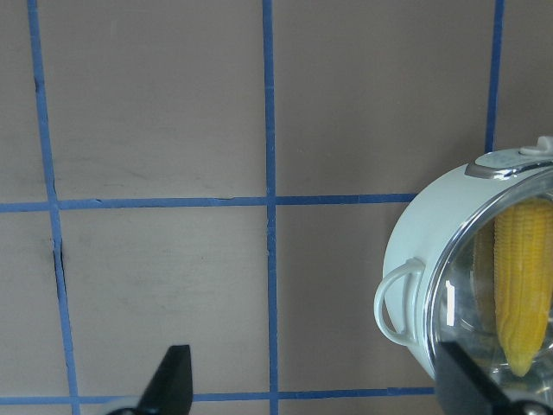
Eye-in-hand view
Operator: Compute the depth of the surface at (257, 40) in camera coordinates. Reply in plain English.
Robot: Around 0.412 m.
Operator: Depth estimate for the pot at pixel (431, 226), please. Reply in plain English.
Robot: 0.347 m from the camera.
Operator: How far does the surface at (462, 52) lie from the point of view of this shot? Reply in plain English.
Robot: Approximately 0.419 m.
